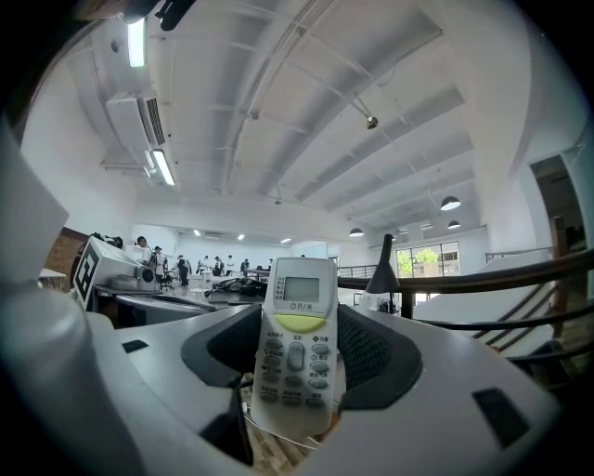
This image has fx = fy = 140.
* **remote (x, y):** (296, 342)
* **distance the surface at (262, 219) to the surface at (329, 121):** 3.3 m
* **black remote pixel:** Not in this picture
